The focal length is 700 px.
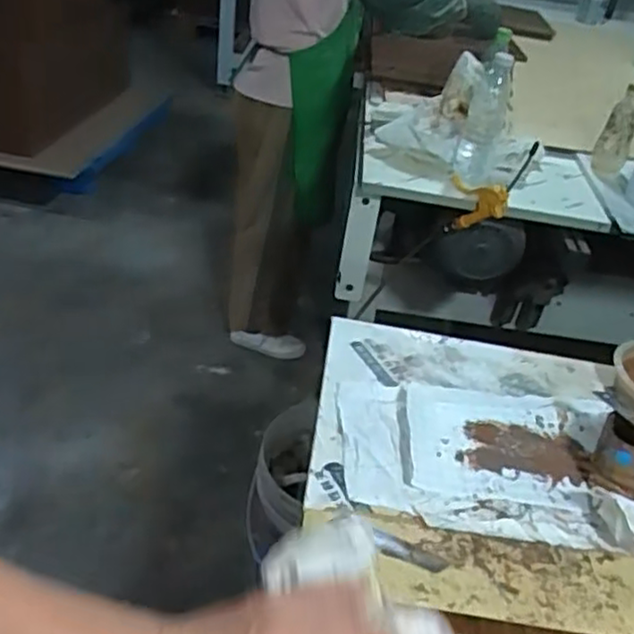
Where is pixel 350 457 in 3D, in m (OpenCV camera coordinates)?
(0.033, 0.133, 0.675)

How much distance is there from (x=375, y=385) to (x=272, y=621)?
1.243ft

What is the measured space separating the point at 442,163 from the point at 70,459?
1.12 meters

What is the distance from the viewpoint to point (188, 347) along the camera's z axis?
216.3cm

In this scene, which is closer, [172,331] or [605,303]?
[605,303]

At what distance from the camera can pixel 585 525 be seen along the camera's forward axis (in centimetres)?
64.3

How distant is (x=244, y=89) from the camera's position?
5.453 ft

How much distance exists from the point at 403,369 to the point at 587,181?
775 mm

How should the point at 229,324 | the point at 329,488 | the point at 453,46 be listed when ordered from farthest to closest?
the point at 229,324, the point at 453,46, the point at 329,488

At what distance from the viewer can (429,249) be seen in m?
1.34

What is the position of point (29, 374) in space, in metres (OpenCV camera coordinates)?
(-0.856, 0.168, 2.139)

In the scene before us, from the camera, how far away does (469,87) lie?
1.24 meters

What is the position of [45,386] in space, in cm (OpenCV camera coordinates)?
(-80.2, 20.4, 211.6)

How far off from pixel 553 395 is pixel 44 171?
89.24 inches

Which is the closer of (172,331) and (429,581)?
(429,581)

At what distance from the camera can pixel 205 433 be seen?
176.8cm

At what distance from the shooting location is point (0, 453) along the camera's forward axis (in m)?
1.71

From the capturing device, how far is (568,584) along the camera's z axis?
0.57 m

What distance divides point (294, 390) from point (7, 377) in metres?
0.85

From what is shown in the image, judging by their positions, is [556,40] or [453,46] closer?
[453,46]

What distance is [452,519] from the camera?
625mm

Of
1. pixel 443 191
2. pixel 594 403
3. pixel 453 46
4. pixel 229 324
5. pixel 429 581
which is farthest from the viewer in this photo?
pixel 229 324

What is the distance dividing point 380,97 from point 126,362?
1132mm
